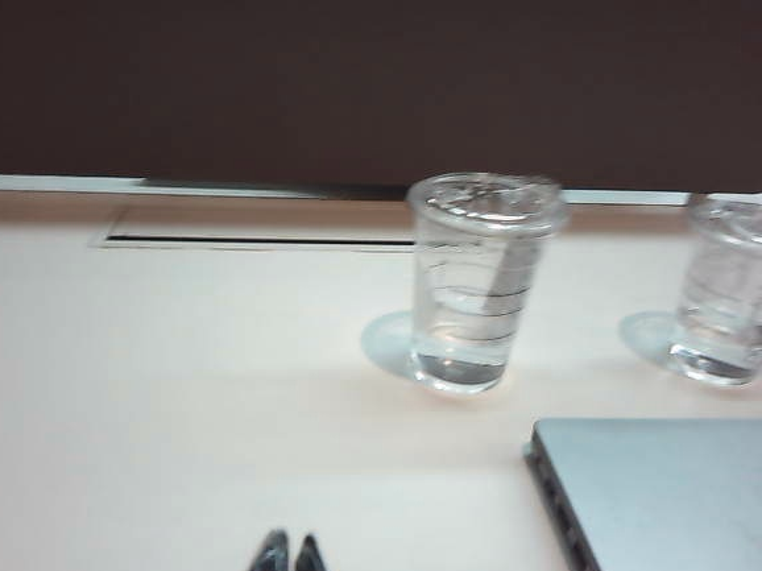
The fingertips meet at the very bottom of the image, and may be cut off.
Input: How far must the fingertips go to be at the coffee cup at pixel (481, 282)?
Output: It's 11.0 in.
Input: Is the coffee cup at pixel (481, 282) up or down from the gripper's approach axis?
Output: You'd move down.
